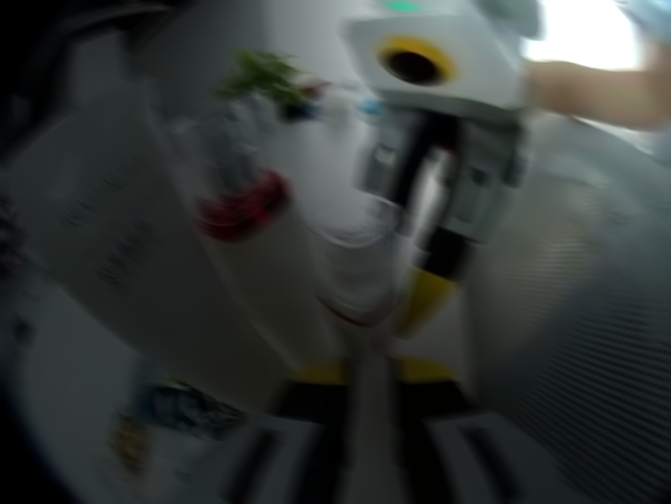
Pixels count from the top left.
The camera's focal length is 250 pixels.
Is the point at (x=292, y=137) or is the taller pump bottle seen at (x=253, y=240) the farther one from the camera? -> point at (x=292, y=137)
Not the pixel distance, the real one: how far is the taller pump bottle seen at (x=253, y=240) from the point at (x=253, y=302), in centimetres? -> 3.2
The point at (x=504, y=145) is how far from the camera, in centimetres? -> 8.4
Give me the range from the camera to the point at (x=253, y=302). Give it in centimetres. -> 10.6
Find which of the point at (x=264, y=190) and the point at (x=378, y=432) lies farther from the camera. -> point at (x=378, y=432)
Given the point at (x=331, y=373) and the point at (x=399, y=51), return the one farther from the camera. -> point at (x=331, y=373)
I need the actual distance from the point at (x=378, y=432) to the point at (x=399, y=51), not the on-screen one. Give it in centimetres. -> 19.2
